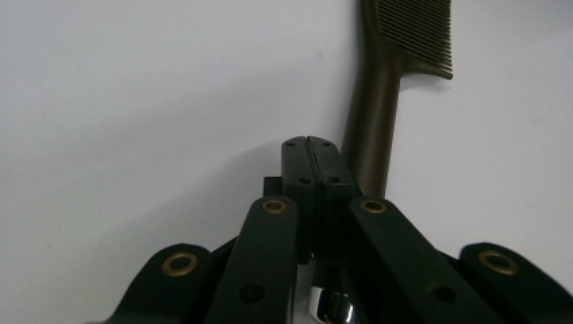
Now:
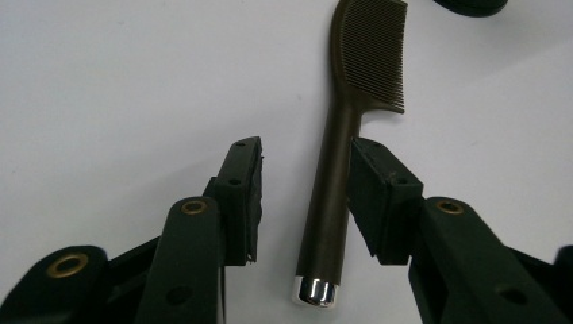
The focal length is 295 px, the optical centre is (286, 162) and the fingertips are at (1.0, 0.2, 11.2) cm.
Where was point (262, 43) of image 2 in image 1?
out of view
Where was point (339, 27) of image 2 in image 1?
out of view
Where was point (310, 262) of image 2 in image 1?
[333, 272]
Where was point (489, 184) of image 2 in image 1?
[553, 171]
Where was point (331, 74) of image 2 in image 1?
[362, 26]
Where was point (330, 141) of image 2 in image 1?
[361, 110]
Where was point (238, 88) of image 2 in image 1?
[243, 42]
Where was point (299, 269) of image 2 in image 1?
[316, 277]
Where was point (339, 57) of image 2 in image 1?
[373, 4]
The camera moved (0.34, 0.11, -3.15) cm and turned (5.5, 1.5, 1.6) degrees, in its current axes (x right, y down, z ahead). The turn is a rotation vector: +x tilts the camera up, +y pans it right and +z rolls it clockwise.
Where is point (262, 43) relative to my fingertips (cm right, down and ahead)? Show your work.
Same point in image 1: out of view, so can't triangulate
Estimated depth ≈ 18.3 cm
Right of the camera = (x − centre x) × depth ÷ focal length = (262 − 286) × 18.3 ÷ 295 = -1.5 cm
Down from the camera = (y − centre y) × depth ÷ focal length = (43 − 162) × 18.3 ÷ 295 = -7.4 cm
From the fingertips = (right, down, depth) − fingertips = (-1.5, -7.4, 18.3) − (1.0, 0.2, 11.2) = (-2.5, -7.6, 7.1) cm
Would the fingertips close on that exact spot? no
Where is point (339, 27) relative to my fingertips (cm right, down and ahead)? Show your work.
Same point in image 1: out of view, so can't triangulate
Estimated depth ≈ 19.0 cm
Right of the camera = (x − centre x) × depth ÷ focal length = (339 − 286) × 19.0 ÷ 295 = 3.4 cm
Down from the camera = (y − centre y) × depth ÷ focal length = (27 − 162) × 19.0 ÷ 295 = -8.7 cm
From the fingertips = (right, down, depth) − fingertips = (3.4, -8.7, 19.0) − (1.0, 0.2, 11.2) = (2.4, -8.9, 7.8) cm
Would the fingertips close on that exact spot? no
